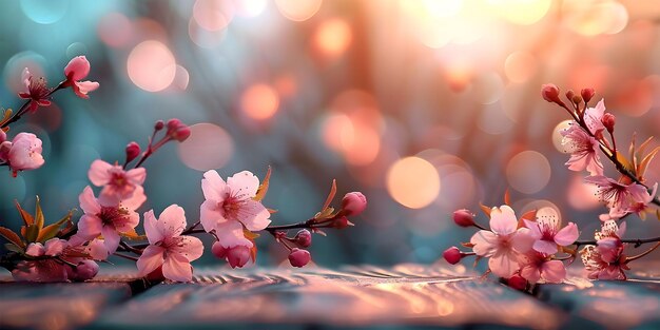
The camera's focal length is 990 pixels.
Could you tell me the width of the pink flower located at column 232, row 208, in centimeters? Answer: 3.6
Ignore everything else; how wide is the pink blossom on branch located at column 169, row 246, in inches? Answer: 1.2
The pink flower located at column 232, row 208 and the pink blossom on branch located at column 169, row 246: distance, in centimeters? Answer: 3.2
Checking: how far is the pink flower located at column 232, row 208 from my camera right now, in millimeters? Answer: 439
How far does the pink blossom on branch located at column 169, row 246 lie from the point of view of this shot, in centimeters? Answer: 43.6
